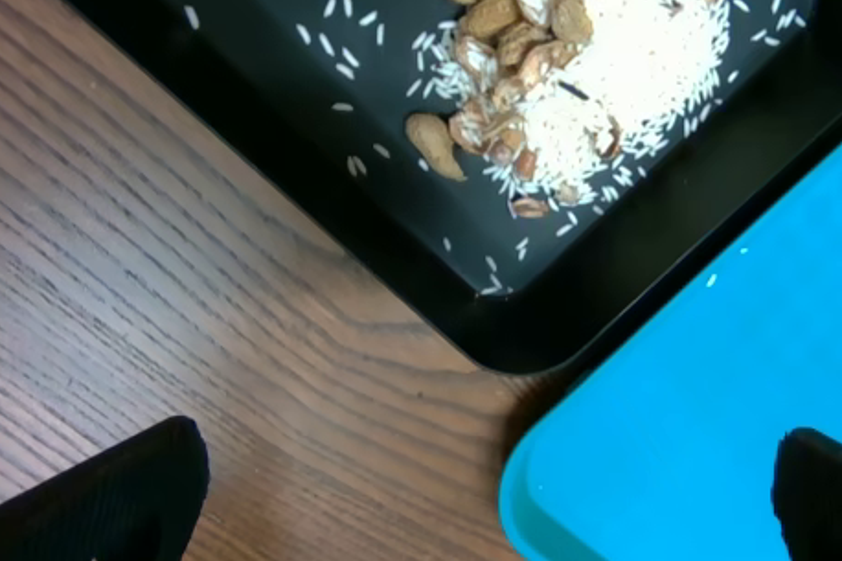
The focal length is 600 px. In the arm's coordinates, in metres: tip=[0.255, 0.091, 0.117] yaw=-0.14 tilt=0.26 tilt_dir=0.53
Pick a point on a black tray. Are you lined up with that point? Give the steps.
Black tray: at (318, 160)
Spot straight below the gripper: (419, 234)
Gap right in the picture ~ -0.032 m
Gap up in the picture ~ 0.027 m
Picture right, in the arm's axes = (cos(yaw), sin(yaw)) = (cos(-0.14), sin(-0.14)) = (0.990, -0.140)
Picture up, in the arm's axes = (-sin(yaw), cos(yaw)) = (0.140, 0.990)
Move = gap right * picture right + gap up * picture up = -0.032 * (0.990, -0.140) + 0.027 * (0.140, 0.990) = (-0.028, 0.031) m
New position = tip + move = (0.255, 0.091) + (-0.028, 0.031) = (0.227, 0.122) m
Distance to move = sqrt((-0.028)**2 + 0.031**2) = 0.042 m
Lined up (within 0.02 m)? 0.042 >= 0.02, so no
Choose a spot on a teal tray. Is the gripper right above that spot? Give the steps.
Teal tray: at (822, 387)
Spot straight below the gripper: (419, 234)
Gap right in the picture ~ 0.180 m
Gap up in the picture ~ -0.083 m
Picture right, in the arm's axes = (cos(yaw), sin(yaw)) = (cos(-0.14), sin(-0.14)) = (0.990, -0.140)
Picture up, in the arm's axes = (-sin(yaw), cos(yaw)) = (0.140, 0.990)
Move = gap right * picture right + gap up * picture up = 0.180 * (0.990, -0.140) + (-0.083) * (0.140, 0.990) = (0.167, -0.107) m
New position = tip + move = (0.255, 0.091) + (0.167, -0.107) = (0.422, -0.016) m
Distance to move = sqrt(0.167**2 + (-0.107)**2) = 0.198 m
Lined up (within 0.02 m)? 0.198 >= 0.02, so no
